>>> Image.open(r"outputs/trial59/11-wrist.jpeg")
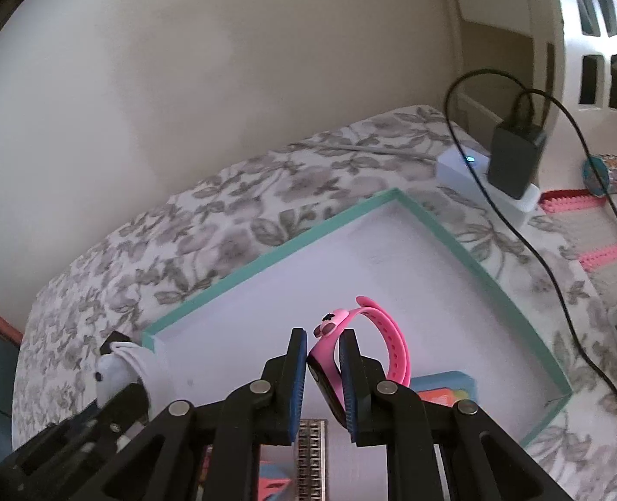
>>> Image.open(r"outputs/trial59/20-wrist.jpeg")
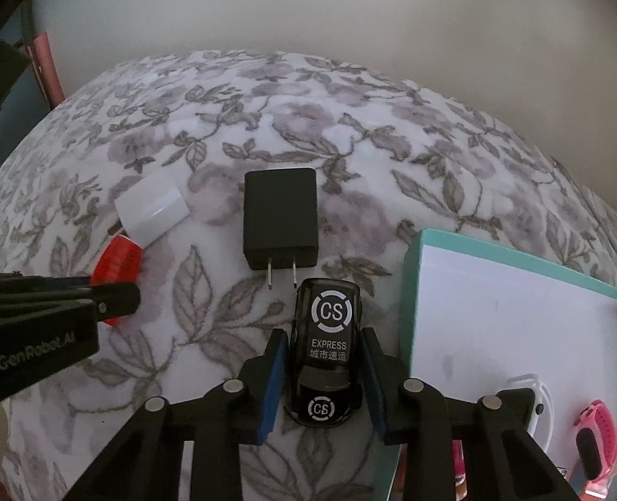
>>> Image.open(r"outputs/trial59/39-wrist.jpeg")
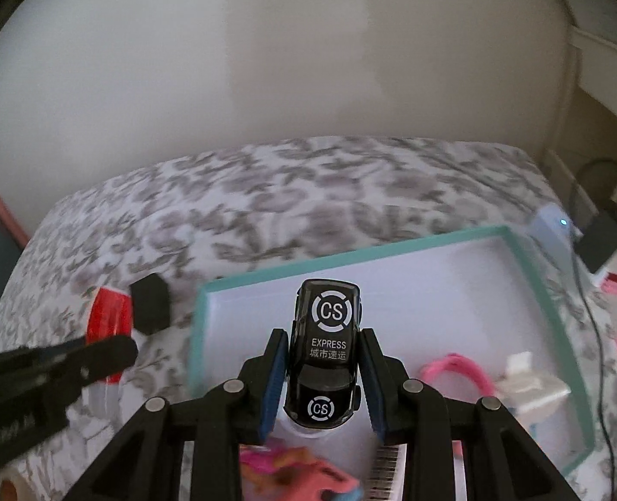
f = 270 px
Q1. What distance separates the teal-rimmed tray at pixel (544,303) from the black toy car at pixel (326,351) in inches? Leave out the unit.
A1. 7.9

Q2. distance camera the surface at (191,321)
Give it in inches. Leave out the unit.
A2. 8.9

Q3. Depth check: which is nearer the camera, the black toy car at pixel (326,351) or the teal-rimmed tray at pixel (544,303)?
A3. black toy car

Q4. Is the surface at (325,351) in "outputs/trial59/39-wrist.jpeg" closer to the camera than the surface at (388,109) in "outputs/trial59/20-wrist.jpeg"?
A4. Yes.

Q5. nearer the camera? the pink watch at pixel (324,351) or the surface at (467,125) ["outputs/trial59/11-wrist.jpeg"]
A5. pink watch at pixel (324,351)

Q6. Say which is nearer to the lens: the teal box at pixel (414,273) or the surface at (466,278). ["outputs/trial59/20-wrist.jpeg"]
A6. teal box at pixel (414,273)

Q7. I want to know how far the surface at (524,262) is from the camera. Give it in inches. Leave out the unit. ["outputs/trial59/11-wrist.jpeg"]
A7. 6.9

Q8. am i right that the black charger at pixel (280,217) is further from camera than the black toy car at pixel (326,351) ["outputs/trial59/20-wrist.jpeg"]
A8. Yes.

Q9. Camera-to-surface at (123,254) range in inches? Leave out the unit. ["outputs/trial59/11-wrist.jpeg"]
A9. 15.3

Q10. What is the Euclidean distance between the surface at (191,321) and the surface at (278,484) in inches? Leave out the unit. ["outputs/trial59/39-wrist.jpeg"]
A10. 6.4

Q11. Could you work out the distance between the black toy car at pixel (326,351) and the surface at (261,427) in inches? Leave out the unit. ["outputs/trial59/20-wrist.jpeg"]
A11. 1.7

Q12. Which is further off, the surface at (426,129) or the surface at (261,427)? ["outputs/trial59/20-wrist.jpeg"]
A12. surface at (426,129)

